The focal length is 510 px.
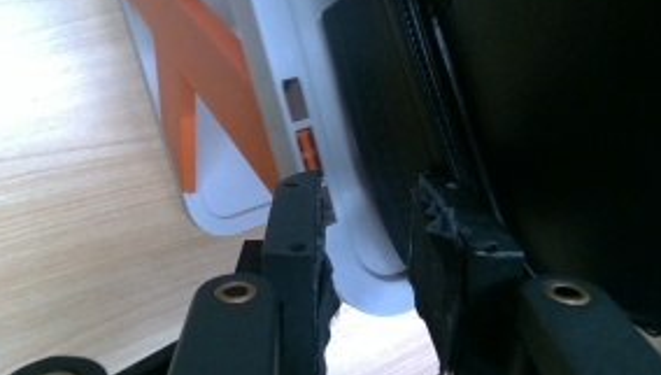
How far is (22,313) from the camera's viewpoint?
244mm

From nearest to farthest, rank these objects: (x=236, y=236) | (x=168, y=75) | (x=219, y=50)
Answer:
(x=219, y=50) < (x=168, y=75) < (x=236, y=236)

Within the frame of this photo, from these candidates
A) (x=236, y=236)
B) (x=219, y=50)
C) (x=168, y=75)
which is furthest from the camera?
(x=236, y=236)

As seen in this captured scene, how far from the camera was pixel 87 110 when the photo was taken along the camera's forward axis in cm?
25.3

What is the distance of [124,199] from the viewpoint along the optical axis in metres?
0.263

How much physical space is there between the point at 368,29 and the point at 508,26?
32mm

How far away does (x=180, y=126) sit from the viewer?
8.60 inches

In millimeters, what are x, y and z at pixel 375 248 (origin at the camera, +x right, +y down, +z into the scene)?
(12, 16, 136)

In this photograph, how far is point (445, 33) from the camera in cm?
11.5

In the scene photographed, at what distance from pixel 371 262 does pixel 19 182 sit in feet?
0.640

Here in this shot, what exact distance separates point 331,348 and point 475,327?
25.8cm

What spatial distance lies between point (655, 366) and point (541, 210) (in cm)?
5.9

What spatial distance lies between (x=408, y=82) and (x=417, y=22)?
0.043 ft

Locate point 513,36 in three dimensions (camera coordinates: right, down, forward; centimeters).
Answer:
(3.6, -3.0, 10.2)

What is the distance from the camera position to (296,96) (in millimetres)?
123

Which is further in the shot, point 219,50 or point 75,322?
point 75,322

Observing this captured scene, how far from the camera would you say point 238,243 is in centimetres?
29.3

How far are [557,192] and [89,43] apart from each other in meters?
0.232

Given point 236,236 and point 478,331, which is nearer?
point 478,331

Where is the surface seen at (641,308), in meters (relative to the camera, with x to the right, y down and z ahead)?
(0.065, 0.025, 0.106)

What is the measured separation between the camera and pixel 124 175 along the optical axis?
0.262 m

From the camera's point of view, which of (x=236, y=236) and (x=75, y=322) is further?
(x=236, y=236)

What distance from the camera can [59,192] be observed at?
0.817 feet
